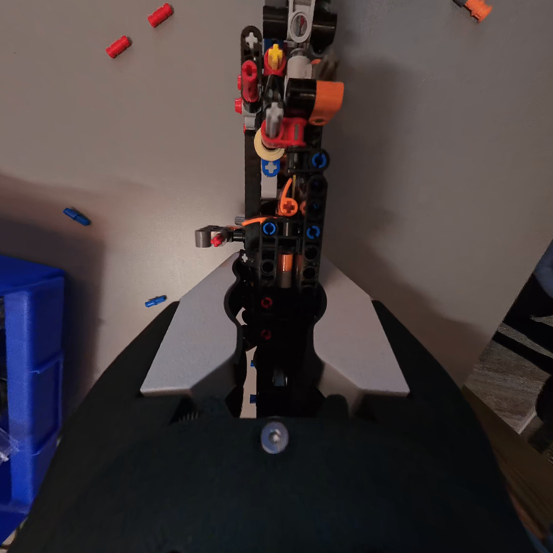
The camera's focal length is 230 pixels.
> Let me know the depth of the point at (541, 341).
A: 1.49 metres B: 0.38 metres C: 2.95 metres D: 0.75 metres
B: 0.38 metres
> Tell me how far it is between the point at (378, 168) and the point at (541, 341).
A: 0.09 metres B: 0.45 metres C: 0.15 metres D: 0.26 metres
B: 0.45 metres
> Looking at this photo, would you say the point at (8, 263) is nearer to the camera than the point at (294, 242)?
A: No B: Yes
A: No
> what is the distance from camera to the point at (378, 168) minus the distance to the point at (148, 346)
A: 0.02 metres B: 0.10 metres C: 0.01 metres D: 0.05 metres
B: 0.10 metres
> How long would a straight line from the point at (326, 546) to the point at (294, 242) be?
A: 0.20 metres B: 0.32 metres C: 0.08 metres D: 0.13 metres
C: 0.08 metres
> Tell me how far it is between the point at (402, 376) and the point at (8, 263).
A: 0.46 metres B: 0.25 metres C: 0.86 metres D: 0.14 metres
B: 0.25 metres
